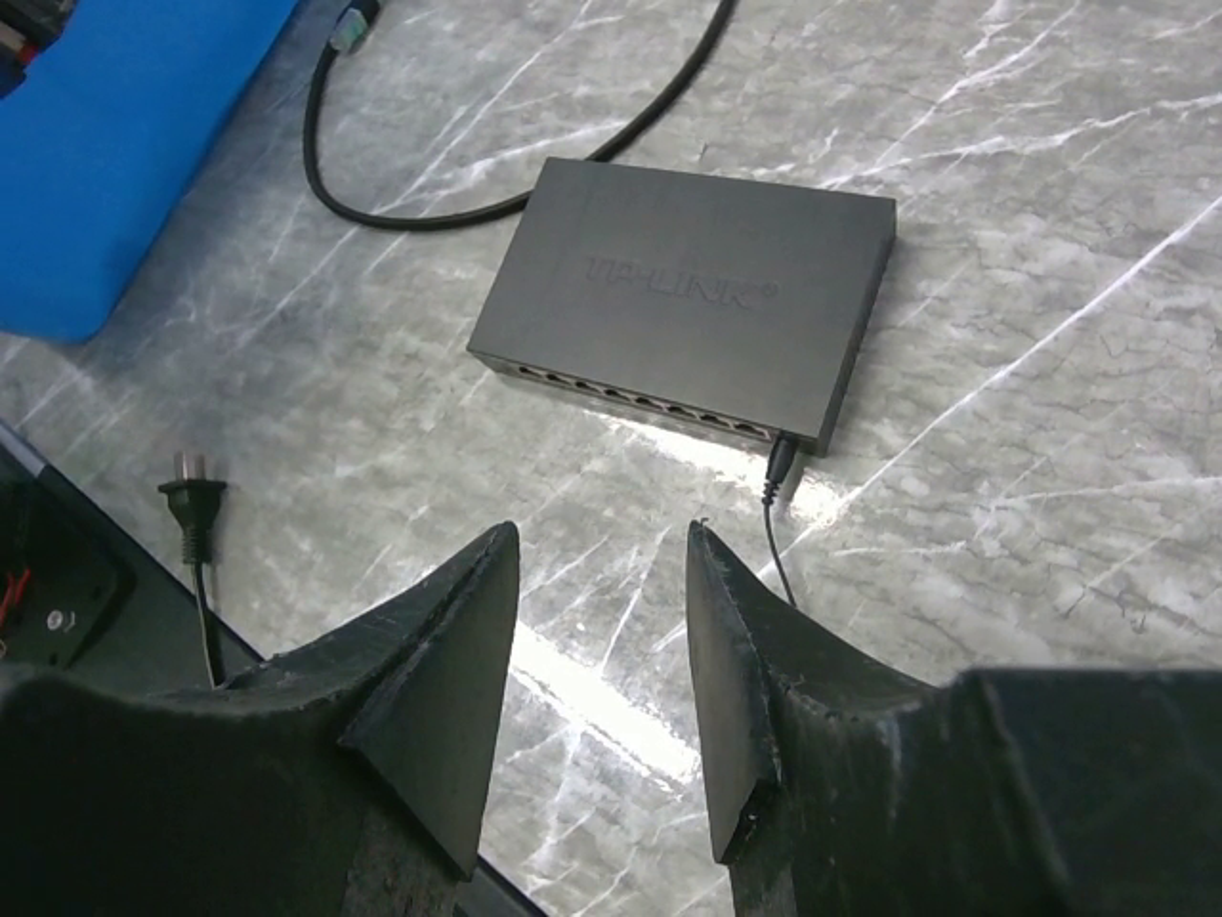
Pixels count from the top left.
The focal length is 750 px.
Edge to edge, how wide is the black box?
roughly 4.0 inches

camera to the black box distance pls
roughly 11.7 inches

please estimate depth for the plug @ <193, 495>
roughly 14.7 inches

